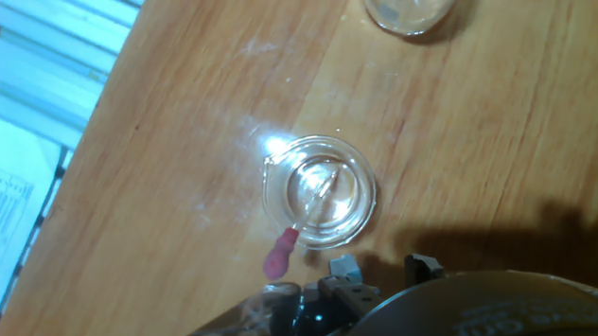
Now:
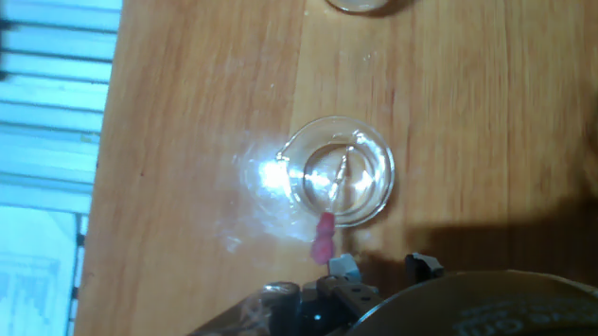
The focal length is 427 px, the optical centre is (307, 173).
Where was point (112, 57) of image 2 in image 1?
[141, 3]
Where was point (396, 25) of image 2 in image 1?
[428, 56]
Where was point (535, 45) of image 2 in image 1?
[557, 118]
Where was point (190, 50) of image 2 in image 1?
[219, 20]
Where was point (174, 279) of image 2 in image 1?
[138, 238]
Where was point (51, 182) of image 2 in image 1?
[48, 108]
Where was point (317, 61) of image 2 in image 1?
[339, 68]
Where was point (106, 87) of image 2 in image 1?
[127, 31]
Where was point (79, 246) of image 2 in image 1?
[56, 178]
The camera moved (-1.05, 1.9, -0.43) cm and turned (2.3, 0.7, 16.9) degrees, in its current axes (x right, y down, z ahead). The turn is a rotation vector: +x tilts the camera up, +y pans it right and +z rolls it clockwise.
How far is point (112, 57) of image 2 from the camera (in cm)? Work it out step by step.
In image 1: (141, 3)
Lens distortion: small
Without the rotation = (141, 3) rotated by (-2.3, -0.7, -16.9) degrees = (98, 77)
Disparity in y = 77 - 57 = 20 px
Pixels from centre = 77 - 173 = -96 px
Depth = (focal length × move down - pixels from centre × move ahead) / disparity = (427 × 1.9 - (-96) × (-0.43)) / 20 = (811.3 - 41.28) / 20 = 770.02 / 20 = 38.5 cm
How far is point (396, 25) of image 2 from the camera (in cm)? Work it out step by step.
In image 1: (428, 56)
Lens distortion: small
Without the rotation = (428, 56) rotated by (-2.3, -0.7, -16.9) degrees = (385, 46)
Disparity in y = 46 - 25 = 21 px
Pixels from centre = 46 - 173 = -127 px
Depth = (focal length × move down - pixels from centre × move ahead) / disparity = (427 × 1.9 - (-127) × (-0.43)) / 21 = (811.3 - 54.61) / 21 = 756.69 / 21 = 36.0 cm
